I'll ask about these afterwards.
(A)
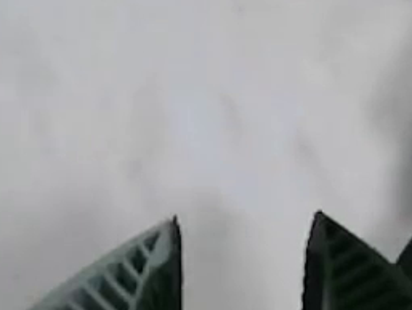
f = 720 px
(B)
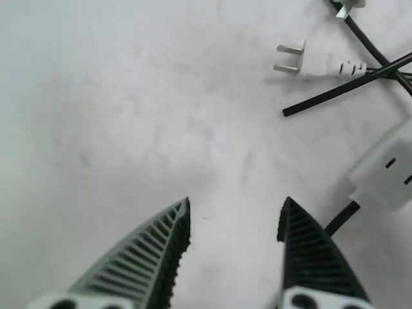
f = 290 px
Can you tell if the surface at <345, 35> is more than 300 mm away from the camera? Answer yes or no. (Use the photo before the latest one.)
no

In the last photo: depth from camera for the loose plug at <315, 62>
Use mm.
It's roughly 176 mm from the lens.

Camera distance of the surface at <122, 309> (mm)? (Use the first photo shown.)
It's roughly 109 mm from the lens.

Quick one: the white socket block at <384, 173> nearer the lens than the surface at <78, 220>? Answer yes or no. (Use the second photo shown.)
yes

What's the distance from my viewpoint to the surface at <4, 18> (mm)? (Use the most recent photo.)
It's 231 mm away.

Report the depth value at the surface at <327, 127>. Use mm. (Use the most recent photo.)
Roughly 181 mm.

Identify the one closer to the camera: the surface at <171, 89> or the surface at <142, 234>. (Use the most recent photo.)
The surface at <142, 234> is closest.

